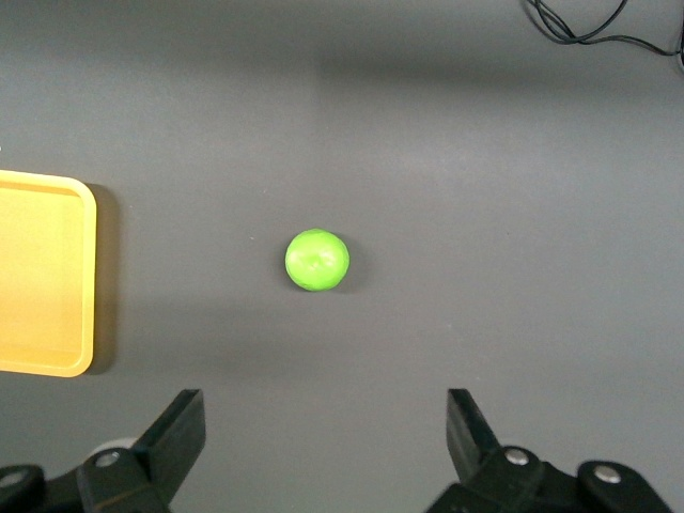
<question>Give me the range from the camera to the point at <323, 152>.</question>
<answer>Approximately 53.1 centimeters</answer>
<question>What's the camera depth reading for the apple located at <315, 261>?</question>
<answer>Approximately 48.2 centimeters</answer>
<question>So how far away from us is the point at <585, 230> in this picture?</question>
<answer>Approximately 54.2 centimeters</answer>
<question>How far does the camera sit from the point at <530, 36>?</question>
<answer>Approximately 50.9 centimeters</answer>
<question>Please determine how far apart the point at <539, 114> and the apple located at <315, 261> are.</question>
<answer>Approximately 33.9 centimeters</answer>
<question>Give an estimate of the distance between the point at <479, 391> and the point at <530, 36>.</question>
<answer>Approximately 46.9 centimeters</answer>
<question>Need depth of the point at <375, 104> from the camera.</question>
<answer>Approximately 52.2 centimeters</answer>
